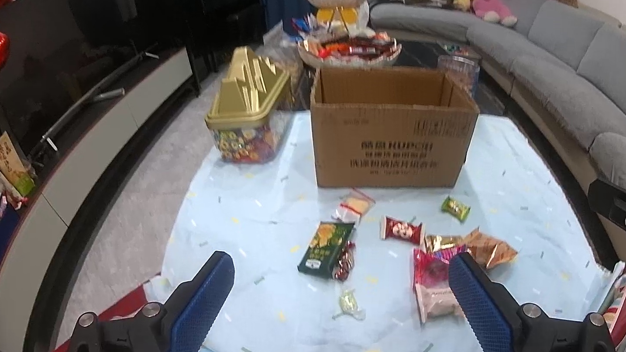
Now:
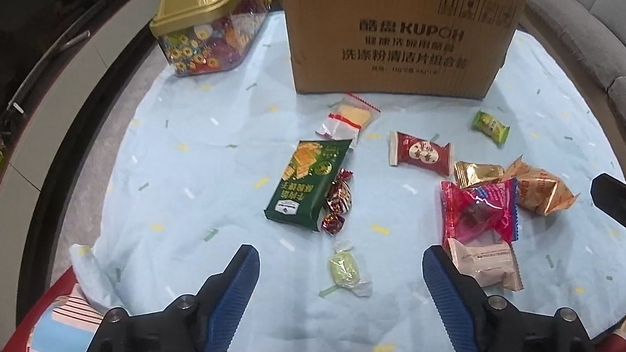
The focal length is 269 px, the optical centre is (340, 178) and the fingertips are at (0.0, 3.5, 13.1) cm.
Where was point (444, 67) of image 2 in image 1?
[421, 168]
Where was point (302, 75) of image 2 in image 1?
[322, 176]
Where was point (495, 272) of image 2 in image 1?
[447, 304]
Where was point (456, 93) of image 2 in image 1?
[432, 184]
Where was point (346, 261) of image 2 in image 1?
[349, 297]
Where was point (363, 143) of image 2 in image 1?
[363, 224]
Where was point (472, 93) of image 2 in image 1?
[443, 183]
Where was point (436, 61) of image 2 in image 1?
[414, 165]
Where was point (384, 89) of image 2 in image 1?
[379, 184]
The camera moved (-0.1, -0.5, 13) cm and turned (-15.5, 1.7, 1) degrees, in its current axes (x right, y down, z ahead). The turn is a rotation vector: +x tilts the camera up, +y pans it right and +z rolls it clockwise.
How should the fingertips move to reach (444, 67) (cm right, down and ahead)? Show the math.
Match in image 1: (421, 168)
Lens distortion: too large to triangulate
Estimated depth ~ 25.5 cm
Right of the camera ~ 11.1 cm
Down from the camera ~ -11.8 cm
Offset = (right, down, depth) - fingertips = (11.1, -11.8, 25.5) - (0.0, 3.5, 13.1) = (11.1, -15.3, 12.4) cm
Between the fingers? no
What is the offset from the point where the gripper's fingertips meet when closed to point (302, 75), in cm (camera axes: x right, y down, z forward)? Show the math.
Match in image 1: (322, 176)
Lens distortion: too large to triangulate
Estimated depth ~ 26.7 cm
Right of the camera ~ -4.0 cm
Down from the camera ~ -10.8 cm
Offset = (right, down, depth) - fingertips = (-4.0, -10.8, 26.7) - (0.0, 3.5, 13.1) = (-4.0, -14.3, 13.6) cm
Between the fingers? no
